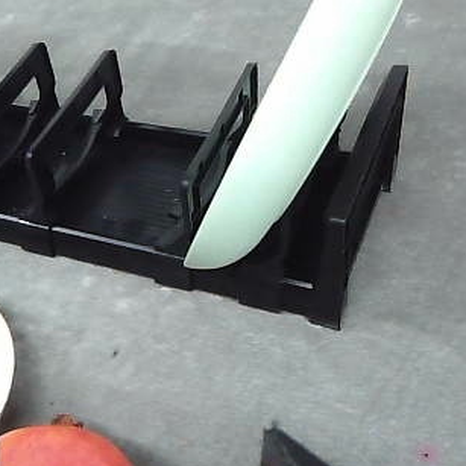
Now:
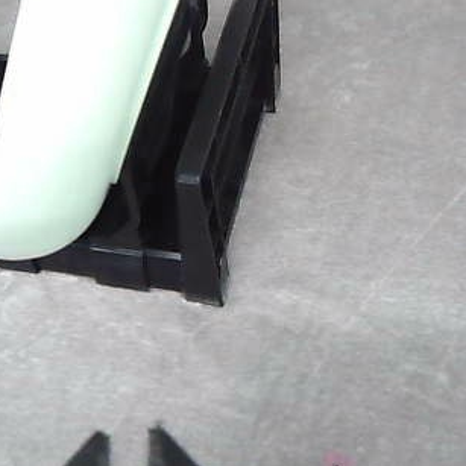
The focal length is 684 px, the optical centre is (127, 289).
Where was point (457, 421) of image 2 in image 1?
out of view
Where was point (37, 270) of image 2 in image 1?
[190, 289]
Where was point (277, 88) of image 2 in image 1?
[393, 173]
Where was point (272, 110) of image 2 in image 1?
[387, 189]
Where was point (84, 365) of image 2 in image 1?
[225, 361]
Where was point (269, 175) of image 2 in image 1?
[382, 238]
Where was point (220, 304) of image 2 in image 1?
[338, 328]
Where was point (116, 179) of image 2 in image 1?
[281, 215]
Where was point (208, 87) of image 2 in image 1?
[353, 161]
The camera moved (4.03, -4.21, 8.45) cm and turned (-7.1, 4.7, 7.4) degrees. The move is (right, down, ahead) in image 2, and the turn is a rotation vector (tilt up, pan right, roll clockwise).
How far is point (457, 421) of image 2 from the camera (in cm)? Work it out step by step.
In image 1: out of view, so can't triangulate
Estimated depth ≈ 23.3 cm
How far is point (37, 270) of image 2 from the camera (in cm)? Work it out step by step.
In image 1: (190, 289)
Lens distortion: small
Without the rotation = (190, 289) rotated by (7.1, -4.7, -7.4) degrees = (128, 200)
Disparity in x = 128 - 37 = 91 px
Pixels from centre = 128 - 127 = 1 px
Depth = (focal length × move right - pixels from centre × move ahead) / disparity = (684 × 4.03 - 1 × 8.45) / 91 = (2756.52 - 8.45) / 91 = 2748.07 / 91 = 30.2 cm
